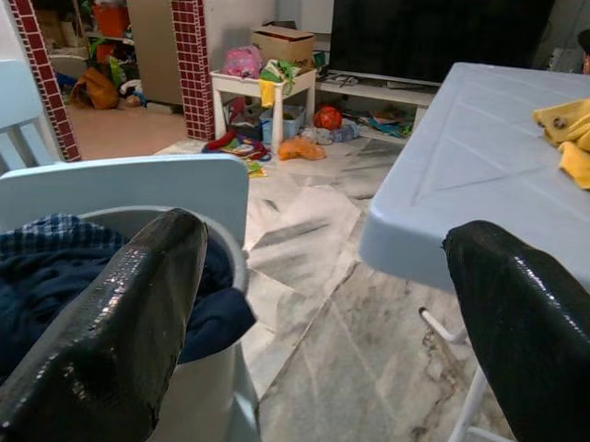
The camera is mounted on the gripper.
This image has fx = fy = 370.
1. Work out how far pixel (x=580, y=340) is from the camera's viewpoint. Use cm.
5.9 centimetres
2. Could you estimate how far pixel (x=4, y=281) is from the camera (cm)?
40.9 centimetres
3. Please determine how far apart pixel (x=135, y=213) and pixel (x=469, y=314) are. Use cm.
56.4 centimetres
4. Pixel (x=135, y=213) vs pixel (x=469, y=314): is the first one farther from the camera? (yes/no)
Yes
